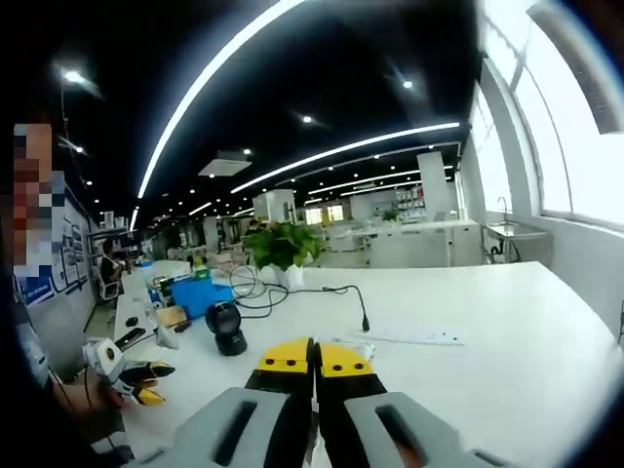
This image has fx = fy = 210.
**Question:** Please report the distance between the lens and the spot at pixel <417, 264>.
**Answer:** About 1.00 metres

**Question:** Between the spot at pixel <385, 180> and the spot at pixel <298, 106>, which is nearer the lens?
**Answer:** The spot at pixel <298, 106>

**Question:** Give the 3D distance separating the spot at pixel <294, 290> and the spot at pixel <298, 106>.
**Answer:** About 2.87 metres

